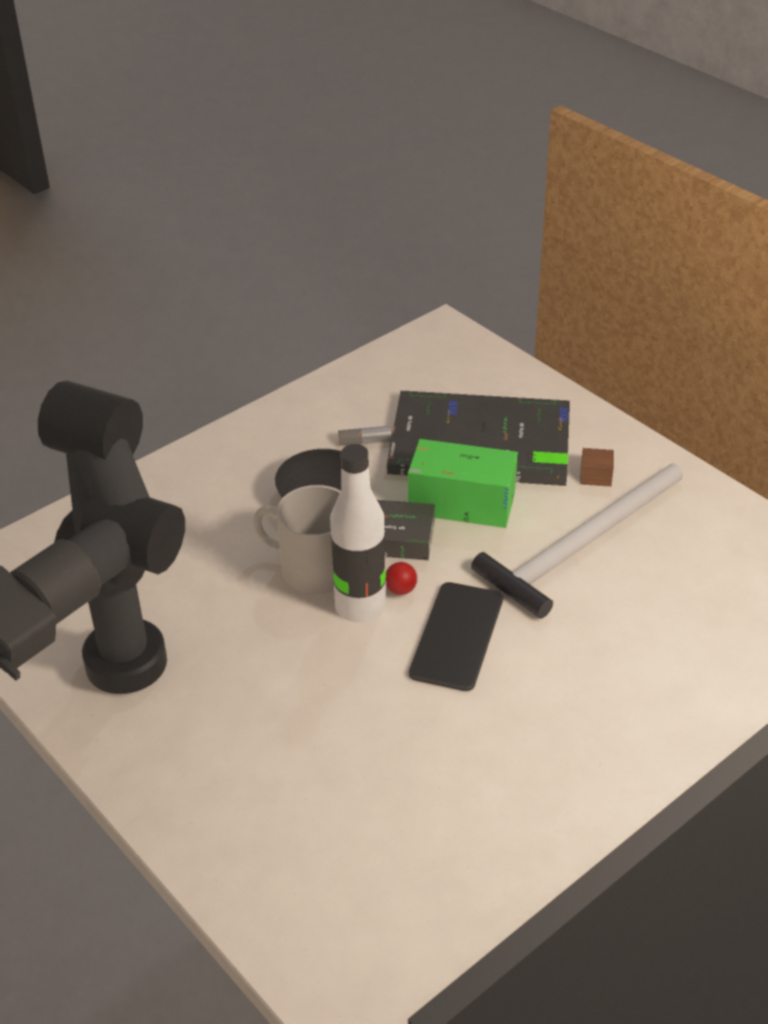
point-to-point distance the box seen at <464, 482>–the bottle seen at <358, 541>:
0.2 m
pixel <127, 17> distance from lens:
5.1 m
d(the phone seen at <456, 636>, pixel <711, 296>):
0.7 m
the bottle seen at <358, 541> depth (from camera):
1.6 m
